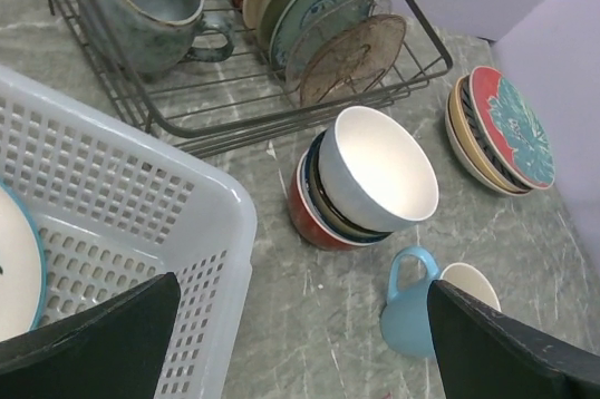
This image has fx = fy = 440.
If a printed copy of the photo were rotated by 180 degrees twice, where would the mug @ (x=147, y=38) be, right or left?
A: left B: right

A

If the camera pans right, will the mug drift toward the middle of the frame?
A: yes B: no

B

